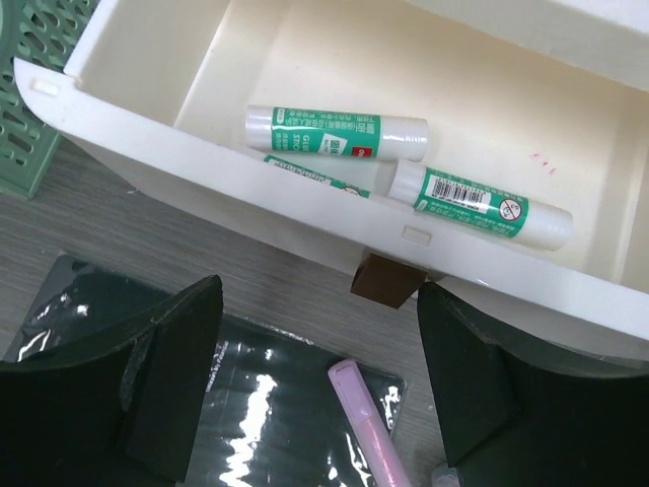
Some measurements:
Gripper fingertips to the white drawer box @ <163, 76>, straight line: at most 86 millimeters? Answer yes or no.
No
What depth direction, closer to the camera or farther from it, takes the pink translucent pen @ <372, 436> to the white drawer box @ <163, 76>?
closer
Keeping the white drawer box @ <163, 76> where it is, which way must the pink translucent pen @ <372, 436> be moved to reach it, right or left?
left
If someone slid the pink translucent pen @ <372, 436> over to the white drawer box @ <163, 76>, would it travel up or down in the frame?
up
